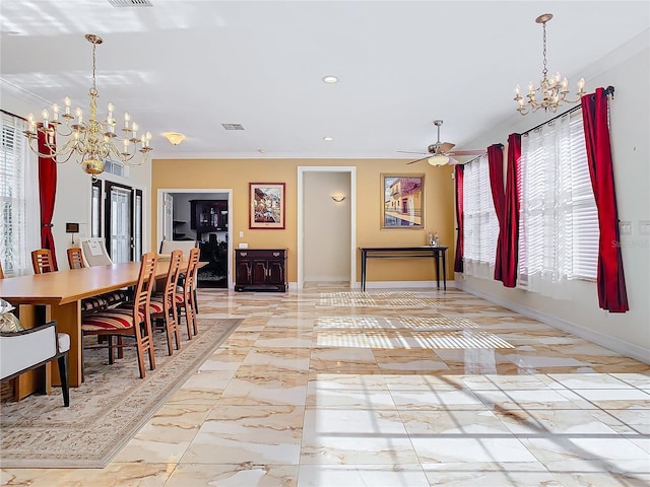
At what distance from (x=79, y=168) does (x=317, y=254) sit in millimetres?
5544

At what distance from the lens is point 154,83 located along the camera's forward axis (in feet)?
15.5

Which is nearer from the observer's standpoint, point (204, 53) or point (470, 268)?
point (204, 53)

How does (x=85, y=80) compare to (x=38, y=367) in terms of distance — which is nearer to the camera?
(x=38, y=367)

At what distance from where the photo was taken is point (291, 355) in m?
3.78

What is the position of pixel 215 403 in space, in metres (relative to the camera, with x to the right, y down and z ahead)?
(-0.70, 1.03, 2.69)

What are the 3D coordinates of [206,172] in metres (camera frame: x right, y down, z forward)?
(-2.44, -1.46, 8.61)

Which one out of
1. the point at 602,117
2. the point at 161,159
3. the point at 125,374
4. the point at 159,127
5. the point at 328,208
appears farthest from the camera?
the point at 328,208

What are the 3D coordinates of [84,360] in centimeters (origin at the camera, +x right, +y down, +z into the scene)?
(-210, 103, 365)

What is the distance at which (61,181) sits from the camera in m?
5.74

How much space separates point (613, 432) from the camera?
2270 millimetres

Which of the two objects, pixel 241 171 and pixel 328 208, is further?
pixel 328 208

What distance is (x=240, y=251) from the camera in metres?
8.28

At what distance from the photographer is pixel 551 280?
4824mm

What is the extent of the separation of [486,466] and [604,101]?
11.8ft

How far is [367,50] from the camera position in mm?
3875

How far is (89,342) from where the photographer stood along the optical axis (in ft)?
14.1

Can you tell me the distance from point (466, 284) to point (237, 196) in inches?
193

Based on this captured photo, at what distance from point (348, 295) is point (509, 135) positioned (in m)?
3.76

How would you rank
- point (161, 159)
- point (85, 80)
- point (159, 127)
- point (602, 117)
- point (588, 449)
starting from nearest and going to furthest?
point (588, 449), point (602, 117), point (85, 80), point (159, 127), point (161, 159)

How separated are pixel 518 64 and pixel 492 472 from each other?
387 cm

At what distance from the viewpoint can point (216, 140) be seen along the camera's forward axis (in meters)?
7.49

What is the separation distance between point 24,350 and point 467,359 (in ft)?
10.6
